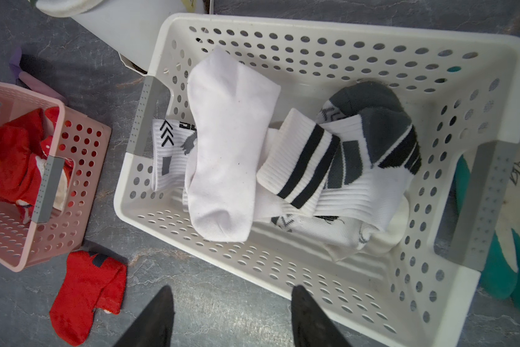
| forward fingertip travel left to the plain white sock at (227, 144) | 5 inches |
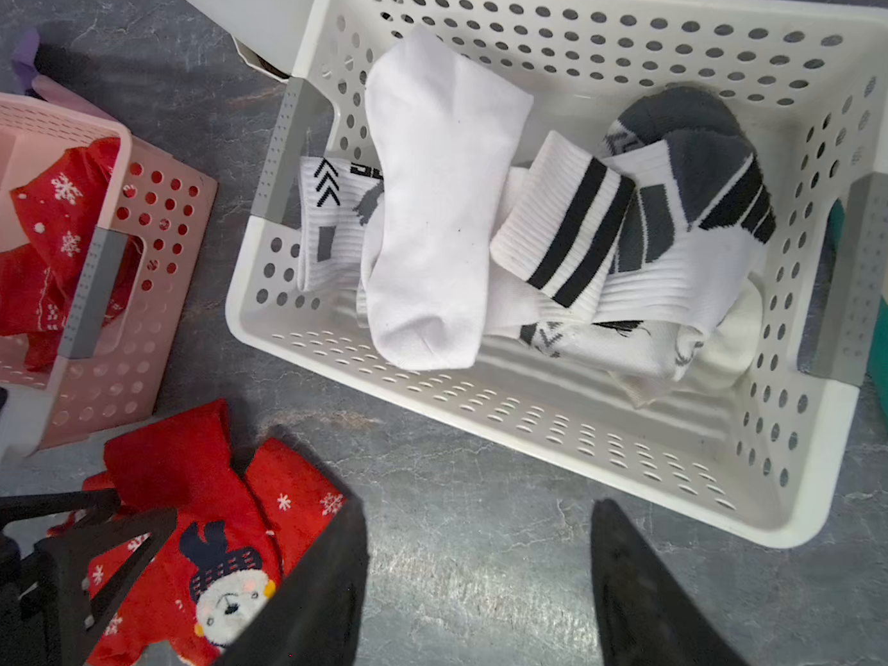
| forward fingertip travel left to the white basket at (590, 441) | 4 inches |
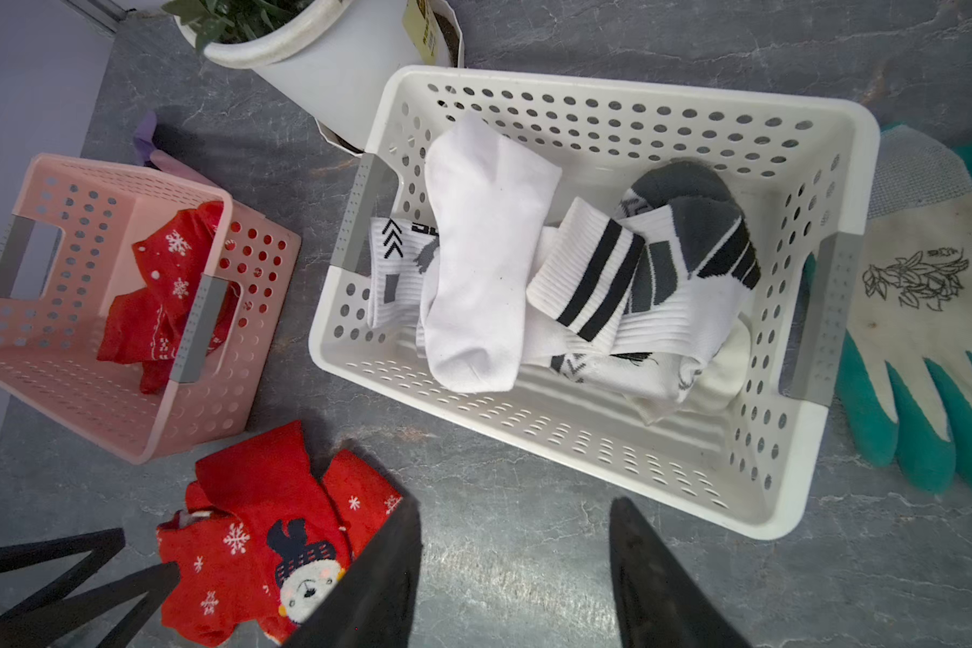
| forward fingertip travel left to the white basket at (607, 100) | 8 inches |
